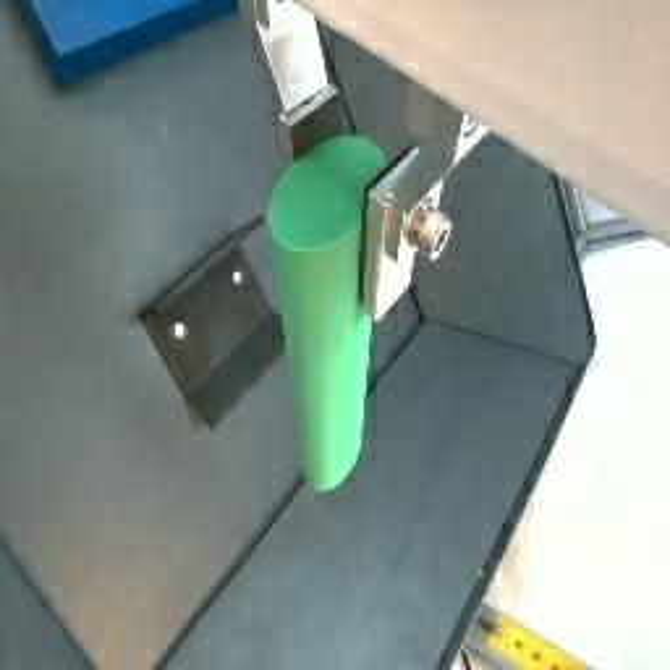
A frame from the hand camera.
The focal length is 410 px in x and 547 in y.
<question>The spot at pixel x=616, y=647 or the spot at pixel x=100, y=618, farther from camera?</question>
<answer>spot at pixel x=616, y=647</answer>
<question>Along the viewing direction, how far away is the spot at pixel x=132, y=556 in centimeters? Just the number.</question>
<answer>38.5</answer>
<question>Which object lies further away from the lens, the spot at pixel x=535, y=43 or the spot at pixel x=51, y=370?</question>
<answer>spot at pixel x=51, y=370</answer>
